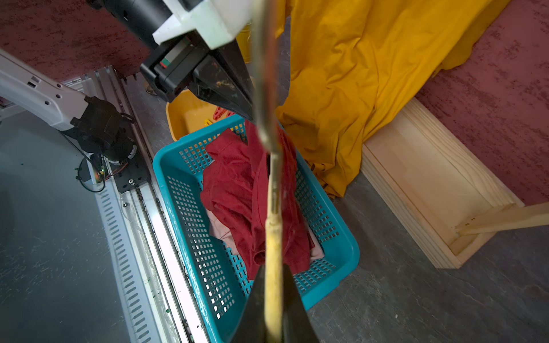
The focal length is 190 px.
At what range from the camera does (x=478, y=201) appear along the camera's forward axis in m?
0.472

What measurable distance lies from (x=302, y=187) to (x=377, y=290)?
0.823 ft

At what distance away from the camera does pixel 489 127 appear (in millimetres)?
463

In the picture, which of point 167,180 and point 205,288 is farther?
point 167,180

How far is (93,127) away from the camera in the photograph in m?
0.359

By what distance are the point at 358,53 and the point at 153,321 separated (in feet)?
2.216

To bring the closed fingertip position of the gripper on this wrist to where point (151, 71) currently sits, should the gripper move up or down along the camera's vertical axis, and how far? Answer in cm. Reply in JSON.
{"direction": "up", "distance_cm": 12.2}

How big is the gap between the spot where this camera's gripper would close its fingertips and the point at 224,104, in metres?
0.175

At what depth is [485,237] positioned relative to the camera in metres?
0.394

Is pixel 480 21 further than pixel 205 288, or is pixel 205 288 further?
pixel 480 21

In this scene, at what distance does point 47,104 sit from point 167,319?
400 mm

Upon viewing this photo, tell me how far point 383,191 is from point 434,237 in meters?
0.124

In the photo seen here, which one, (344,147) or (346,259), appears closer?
(346,259)

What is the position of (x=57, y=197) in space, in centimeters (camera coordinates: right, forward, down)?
(-48.7, 43.8, 6.3)

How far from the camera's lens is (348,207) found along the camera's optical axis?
1.511 ft

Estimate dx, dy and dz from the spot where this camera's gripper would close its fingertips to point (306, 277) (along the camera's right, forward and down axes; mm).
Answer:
(63, 253, 135)

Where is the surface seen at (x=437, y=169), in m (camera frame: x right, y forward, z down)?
(0.434, 0.502, 0.005)

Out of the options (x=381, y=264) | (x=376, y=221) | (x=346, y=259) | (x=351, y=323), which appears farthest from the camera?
(x=376, y=221)

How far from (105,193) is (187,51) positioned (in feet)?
1.482

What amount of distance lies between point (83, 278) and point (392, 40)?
78.9 centimetres

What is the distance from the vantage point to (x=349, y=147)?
45.9cm

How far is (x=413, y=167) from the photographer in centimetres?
50.2

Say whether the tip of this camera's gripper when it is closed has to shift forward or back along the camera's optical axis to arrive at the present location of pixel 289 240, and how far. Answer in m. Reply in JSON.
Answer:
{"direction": "forward", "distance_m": 0.232}

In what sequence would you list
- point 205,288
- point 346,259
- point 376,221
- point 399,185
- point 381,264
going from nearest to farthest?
point 205,288, point 346,259, point 381,264, point 376,221, point 399,185

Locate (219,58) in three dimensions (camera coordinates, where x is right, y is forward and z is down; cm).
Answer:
(-4.7, 17.4, -9.2)

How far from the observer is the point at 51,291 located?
0.369 meters

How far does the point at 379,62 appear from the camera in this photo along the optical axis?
45.3cm
